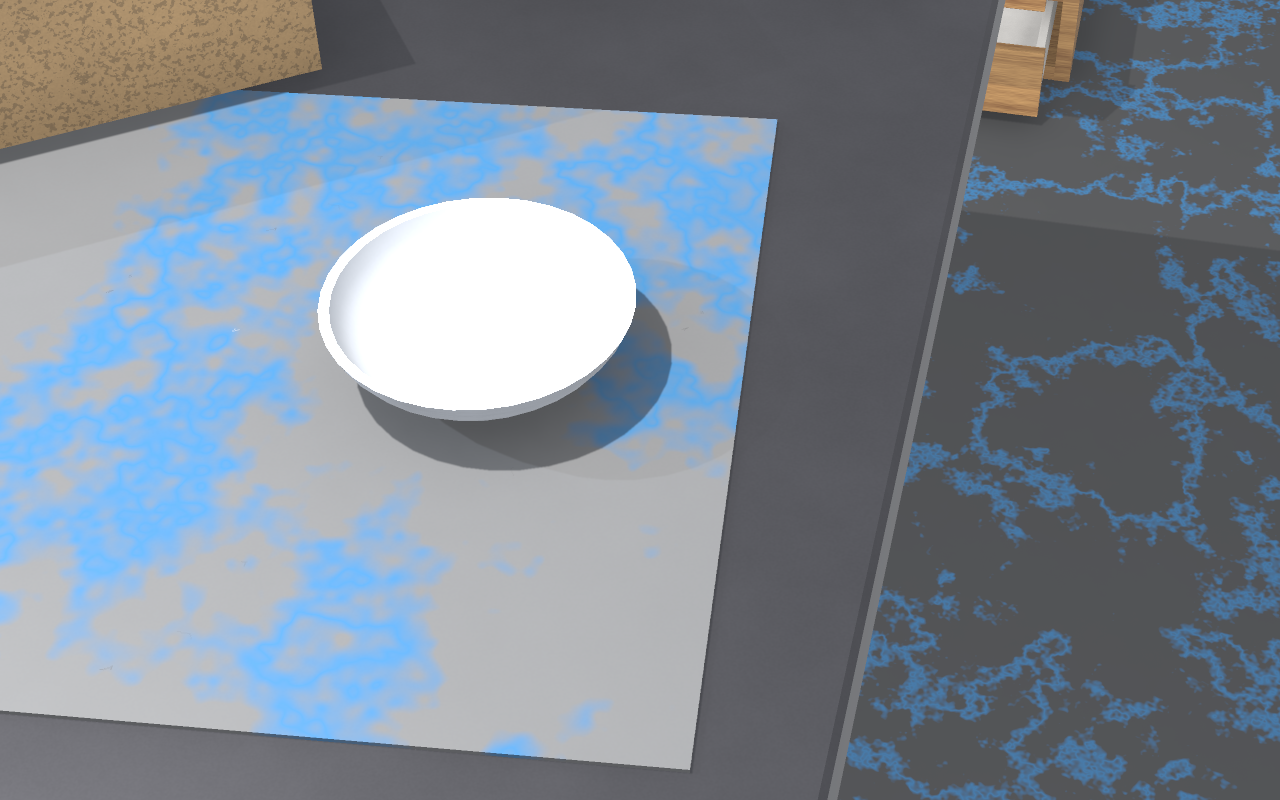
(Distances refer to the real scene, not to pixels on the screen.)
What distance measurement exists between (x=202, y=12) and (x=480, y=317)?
0.145 m

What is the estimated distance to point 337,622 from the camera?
55.0cm

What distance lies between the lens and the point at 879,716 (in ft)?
5.513

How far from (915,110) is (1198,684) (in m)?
1.098

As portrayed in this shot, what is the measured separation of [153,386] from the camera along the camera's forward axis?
61.2 centimetres

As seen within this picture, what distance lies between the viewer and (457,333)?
618mm

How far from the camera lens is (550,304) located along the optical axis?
0.625 metres

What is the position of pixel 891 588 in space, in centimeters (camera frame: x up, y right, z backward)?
(-14.9, 19.8, -177.0)

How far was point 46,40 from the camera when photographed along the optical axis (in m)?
0.672

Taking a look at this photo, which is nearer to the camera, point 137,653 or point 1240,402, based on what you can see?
point 137,653

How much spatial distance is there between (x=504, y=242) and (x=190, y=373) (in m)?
0.095

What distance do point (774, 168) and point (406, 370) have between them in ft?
0.452

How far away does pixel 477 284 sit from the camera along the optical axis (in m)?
0.632

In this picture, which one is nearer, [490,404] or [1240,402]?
[490,404]

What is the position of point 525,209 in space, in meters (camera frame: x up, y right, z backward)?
(0.053, -0.032, -0.631)

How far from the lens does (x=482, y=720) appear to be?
527 mm

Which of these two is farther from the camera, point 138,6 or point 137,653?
point 138,6
